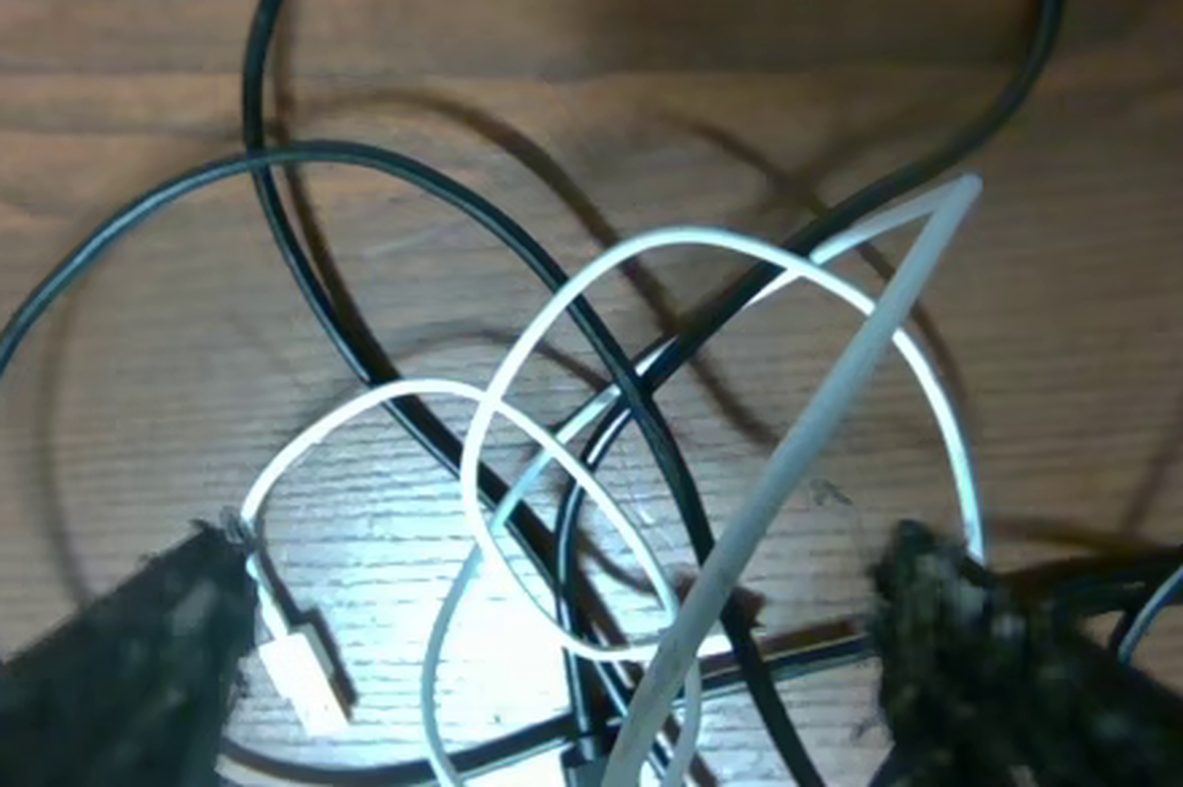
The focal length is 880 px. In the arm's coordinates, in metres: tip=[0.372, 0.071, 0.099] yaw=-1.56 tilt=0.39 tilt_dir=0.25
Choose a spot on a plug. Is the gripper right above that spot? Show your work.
Plug: pixel (293, 655)
Going straight down, the gripper lands at: (589, 427)
Gap right in the picture ~ -0.073 m
Gap up in the picture ~ -0.059 m
Picture right, in the arm's axes = (cos(yaw), sin(yaw)) = (cos(-1.56), sin(-1.56)) = (0.011, -1.000)
Picture up, in the arm's axes = (-sin(yaw), cos(yaw)) = (1.000, 0.011)
Move = gap right * picture right + gap up * picture up = -0.073 * (0.011, -1.000) + (-0.059) * (1.000, 0.011) = (-0.060, 0.072) m
New position = tip + move = (0.372, 0.071) + (-0.060, 0.072) = (0.312, 0.143) m
Length of the move = sqrt((-0.060)**2 + 0.072**2) = 0.094 m
Lined up (within 0.02 m)? 0.094 >= 0.02, so no
